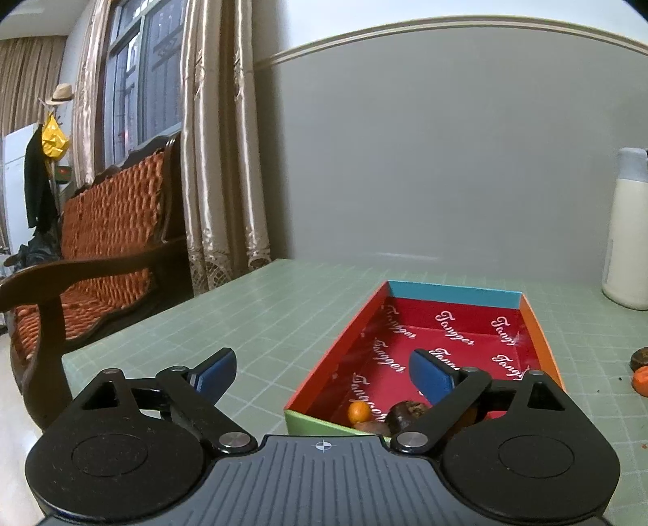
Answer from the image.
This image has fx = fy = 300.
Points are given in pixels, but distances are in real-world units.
Between the point at (240, 52) and the point at (271, 395), the distance is 770mm.
The camera sees the point at (340, 191) at a depth of 673mm.
In the depth comparison of the point at (182, 377) and the point at (271, 395), the closer one is the point at (182, 377).
The distance from the point at (179, 223) to the point at (402, 285) is 683mm.
